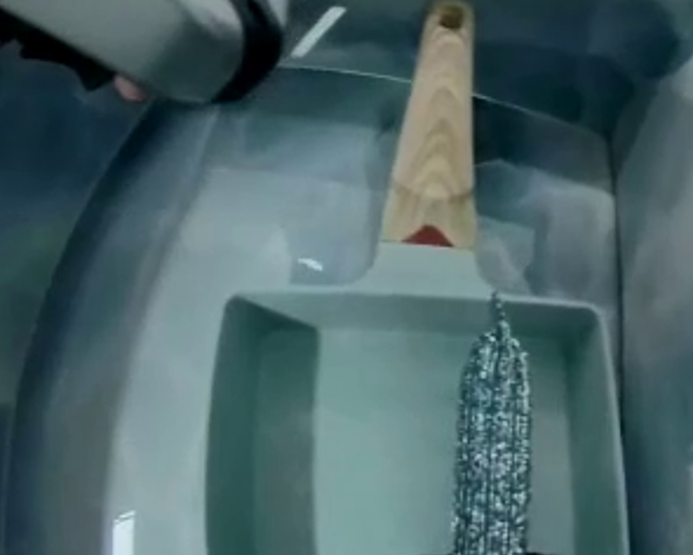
Say how far the scrubber at (492, 480) is from the point at (294, 391).
[A] 10.2 centimetres
[B] 6.0 centimetres
[C] 3.5 centimetres
A

What is the distance between the camera and the point at (407, 511)?
[A] 40.7 centimetres
[B] 12.9 centimetres
[C] 22.9 centimetres
[D] 7.3 centimetres
B

Is the pan at (332, 429) or the scrubber at (492, 480) the nearer one?
[A] the pan
[B] the scrubber
B

Camera distance of the point at (384, 483)?
[A] 13.6 centimetres
[B] 26.4 centimetres
A

